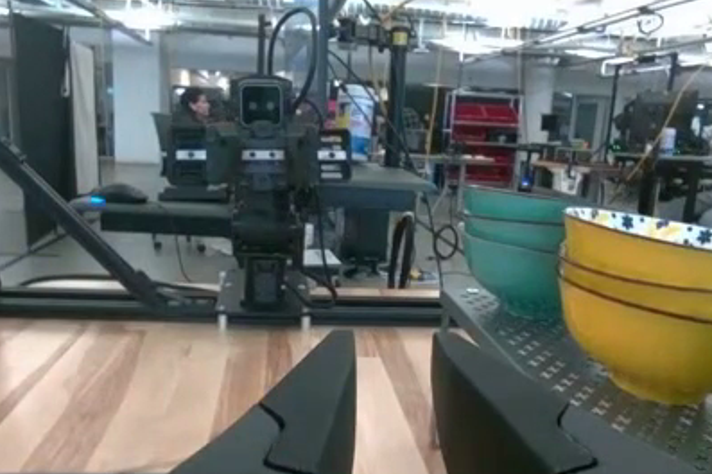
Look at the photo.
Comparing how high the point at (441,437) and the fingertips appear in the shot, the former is lower.
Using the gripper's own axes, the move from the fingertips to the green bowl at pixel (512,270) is 10.5 cm right, 9.1 cm down and 26.5 cm forward.
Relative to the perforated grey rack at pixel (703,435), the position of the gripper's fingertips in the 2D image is higher.
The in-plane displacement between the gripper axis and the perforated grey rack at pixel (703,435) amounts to 15.3 cm right and 11.1 cm down.
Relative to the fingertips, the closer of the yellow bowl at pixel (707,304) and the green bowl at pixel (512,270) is the yellow bowl.
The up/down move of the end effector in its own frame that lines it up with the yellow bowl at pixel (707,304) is 5.1 cm down.
